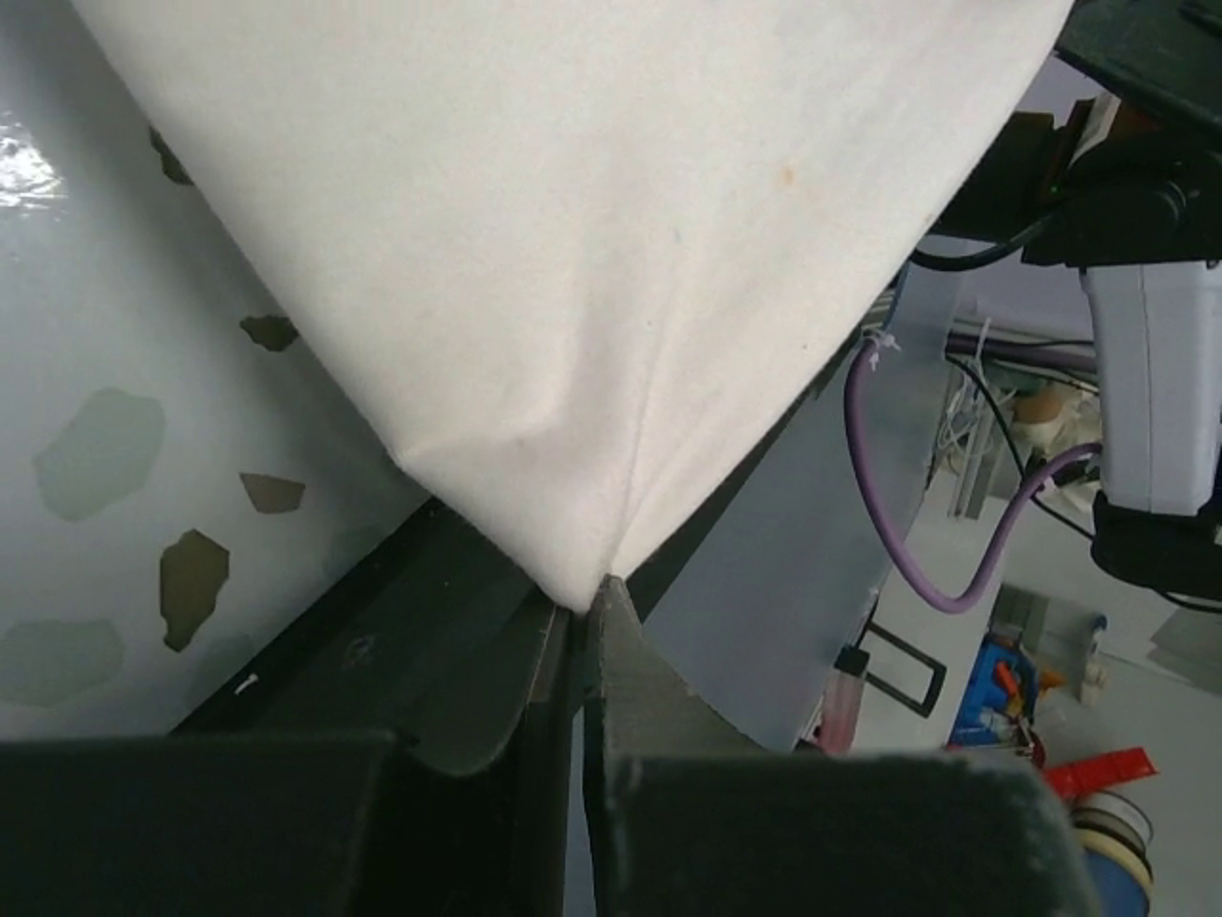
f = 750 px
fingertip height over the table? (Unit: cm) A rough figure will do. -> 4 centimeters.
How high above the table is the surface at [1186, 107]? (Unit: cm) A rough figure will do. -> 12 centimeters.
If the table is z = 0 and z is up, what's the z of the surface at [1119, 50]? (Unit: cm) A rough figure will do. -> 9 centimeters.
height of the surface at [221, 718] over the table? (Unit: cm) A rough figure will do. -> 0 centimeters.
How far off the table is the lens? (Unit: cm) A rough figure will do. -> 11 centimeters.
